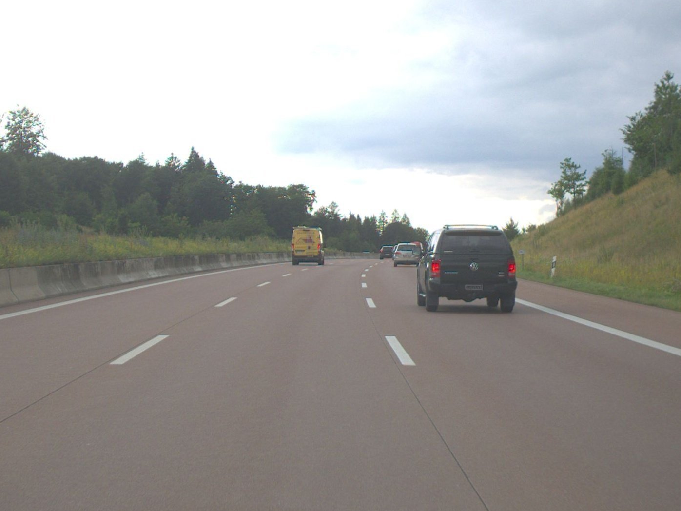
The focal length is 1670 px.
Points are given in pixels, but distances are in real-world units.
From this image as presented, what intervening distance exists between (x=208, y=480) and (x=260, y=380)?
7.35 meters

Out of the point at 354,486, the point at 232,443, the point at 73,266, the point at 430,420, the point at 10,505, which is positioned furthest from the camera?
the point at 73,266

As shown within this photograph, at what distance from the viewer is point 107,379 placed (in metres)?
17.4

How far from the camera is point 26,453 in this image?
11513mm

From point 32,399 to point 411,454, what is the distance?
16.2 feet

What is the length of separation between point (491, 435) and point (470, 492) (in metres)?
2.95

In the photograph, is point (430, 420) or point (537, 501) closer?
point (537, 501)

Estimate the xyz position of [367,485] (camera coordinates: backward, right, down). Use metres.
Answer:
(-10.21, 0.16, 1.40)

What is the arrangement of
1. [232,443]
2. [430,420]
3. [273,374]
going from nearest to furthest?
[232,443]
[430,420]
[273,374]

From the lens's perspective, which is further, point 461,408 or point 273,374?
point 273,374

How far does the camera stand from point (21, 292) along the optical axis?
37052 mm

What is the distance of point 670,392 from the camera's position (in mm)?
16768

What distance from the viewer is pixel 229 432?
510 inches

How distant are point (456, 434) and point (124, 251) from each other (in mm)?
42744

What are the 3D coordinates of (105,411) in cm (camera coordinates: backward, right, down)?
(-1429, -201, 133)

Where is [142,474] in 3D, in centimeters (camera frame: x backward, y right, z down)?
(-1059, -126, 138)

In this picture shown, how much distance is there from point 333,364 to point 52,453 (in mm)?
8305

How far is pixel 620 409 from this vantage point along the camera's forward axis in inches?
590

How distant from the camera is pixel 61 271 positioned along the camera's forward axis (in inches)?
1682

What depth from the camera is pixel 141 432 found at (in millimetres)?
12913

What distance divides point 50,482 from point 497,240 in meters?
24.1

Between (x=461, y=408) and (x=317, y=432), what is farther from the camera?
(x=461, y=408)

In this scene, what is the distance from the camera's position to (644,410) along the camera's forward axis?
1498cm
